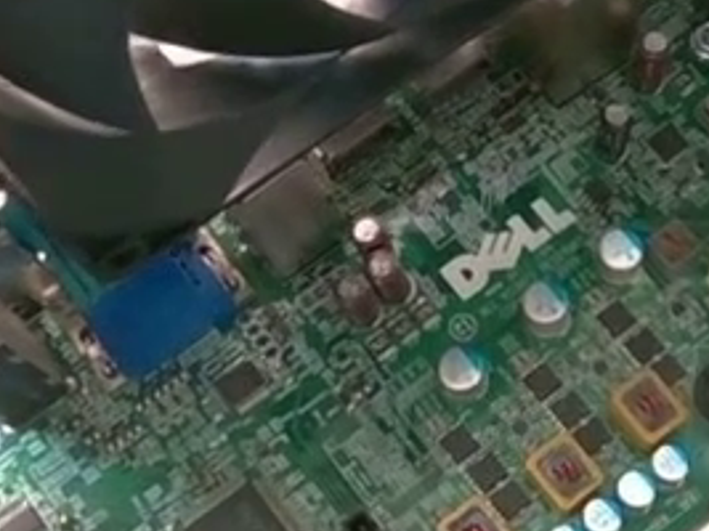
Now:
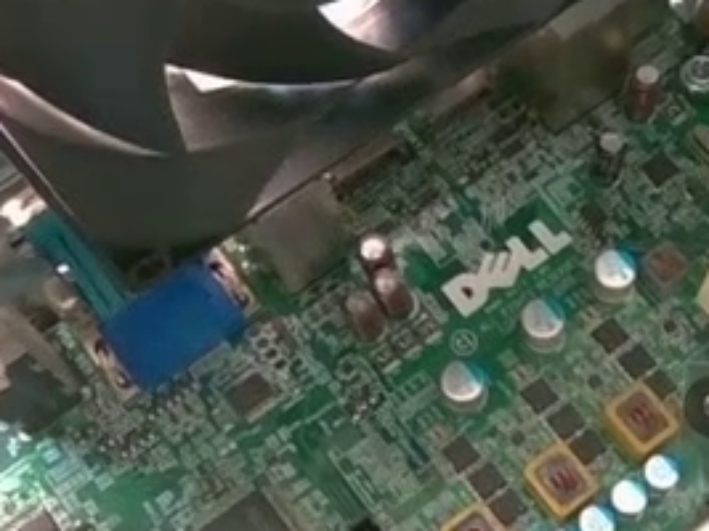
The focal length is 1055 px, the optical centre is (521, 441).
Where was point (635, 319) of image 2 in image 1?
[643, 302]
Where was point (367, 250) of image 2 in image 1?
[361, 232]
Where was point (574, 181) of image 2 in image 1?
[578, 156]
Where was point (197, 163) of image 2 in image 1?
[170, 143]
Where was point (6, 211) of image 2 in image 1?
out of view
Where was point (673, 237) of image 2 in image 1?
[682, 215]
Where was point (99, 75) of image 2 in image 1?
[57, 50]
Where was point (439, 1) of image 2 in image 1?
out of view
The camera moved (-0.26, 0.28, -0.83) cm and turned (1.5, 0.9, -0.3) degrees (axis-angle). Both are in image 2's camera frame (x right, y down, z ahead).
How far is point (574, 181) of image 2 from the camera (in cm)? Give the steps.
In image 1: (578, 156)
Lens distortion: small
Corrected for the turn = (578, 156) rotated by (-1.5, -0.9, 0.3) degrees = (562, 186)
Shift in x = 562 - 574 = -12 px
Pixels from centre = 562 - 521 = 41 px
Depth = (focal length * move right - pixels from centre * move ahead) / shift = (1055 * (-0.26) - 41 * (-0.83)) / (-12) = (-274.3 - (-34.03)) / (-12) = -240.27 / (-12) = 20.0 cm
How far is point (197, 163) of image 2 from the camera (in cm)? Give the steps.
In image 1: (170, 143)
Lens distortion: small
Corrected for the turn = (170, 143) rotated by (-1.5, -0.9, 0.3) degrees = (156, 169)
Shift in x = 156 - 197 = -41 px
Pixels from centre = 156 - 521 = -365 px
Depth = (focal length * move right - pixels from centre * move ahead) / shift = (1055 * (-0.26) - (-365) * (-0.83)) / (-41) = (-274.3 - 302.95) / (-41) = -577.25 / (-41) = 14.1 cm
